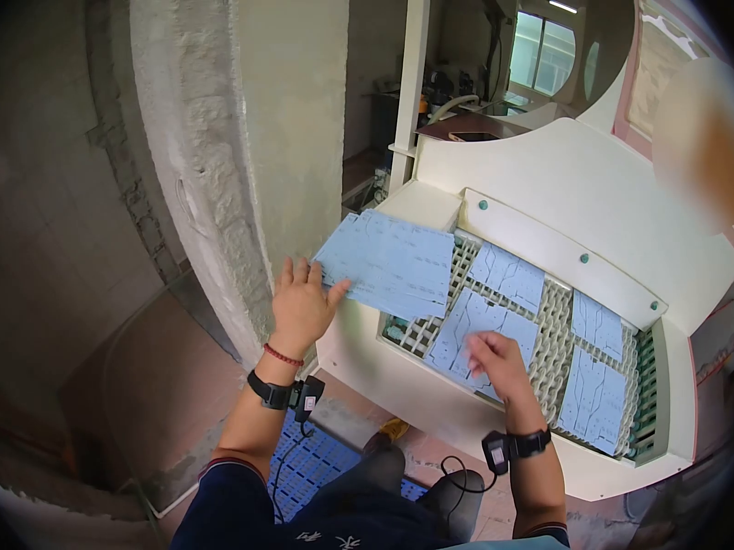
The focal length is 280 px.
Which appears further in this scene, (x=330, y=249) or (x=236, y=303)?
(x=236, y=303)

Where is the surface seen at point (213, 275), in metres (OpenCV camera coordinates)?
(-0.448, 0.004, 0.739)

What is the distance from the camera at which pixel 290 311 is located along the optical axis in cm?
37.2

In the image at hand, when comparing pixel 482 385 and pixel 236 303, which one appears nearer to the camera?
pixel 482 385

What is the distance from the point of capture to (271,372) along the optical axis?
0.34m

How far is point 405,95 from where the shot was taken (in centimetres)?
61.9

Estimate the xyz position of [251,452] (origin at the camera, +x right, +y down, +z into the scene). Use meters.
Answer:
(-0.150, 0.243, 0.302)

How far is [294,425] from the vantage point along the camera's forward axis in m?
1.15

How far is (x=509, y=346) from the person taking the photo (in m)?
0.34

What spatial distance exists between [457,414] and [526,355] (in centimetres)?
18.4

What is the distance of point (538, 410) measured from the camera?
0.979ft

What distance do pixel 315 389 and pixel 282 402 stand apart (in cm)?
5.1

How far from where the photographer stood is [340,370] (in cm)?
68.0

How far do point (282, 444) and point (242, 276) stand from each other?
843mm

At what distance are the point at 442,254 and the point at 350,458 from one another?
1.04 m

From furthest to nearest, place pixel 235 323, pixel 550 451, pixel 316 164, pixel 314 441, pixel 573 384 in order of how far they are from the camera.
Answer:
1. pixel 314 441
2. pixel 235 323
3. pixel 316 164
4. pixel 573 384
5. pixel 550 451

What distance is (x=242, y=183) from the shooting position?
1.808 feet

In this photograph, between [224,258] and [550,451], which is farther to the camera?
[224,258]

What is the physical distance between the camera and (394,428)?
1.14 m

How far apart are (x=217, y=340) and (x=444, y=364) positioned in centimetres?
140.4

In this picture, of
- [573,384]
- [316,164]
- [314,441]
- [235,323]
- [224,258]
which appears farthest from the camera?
[314,441]

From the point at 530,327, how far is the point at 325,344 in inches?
18.44

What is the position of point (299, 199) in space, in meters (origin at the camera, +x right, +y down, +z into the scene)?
(-0.185, -0.208, 0.739)
